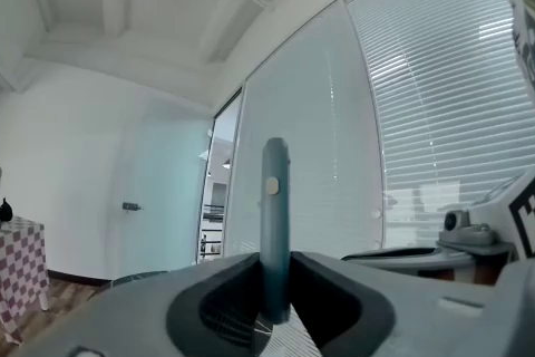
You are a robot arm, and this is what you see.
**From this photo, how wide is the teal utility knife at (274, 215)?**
My estimate is 0.017 m.

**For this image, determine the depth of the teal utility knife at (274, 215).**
0.094 m, roughly.

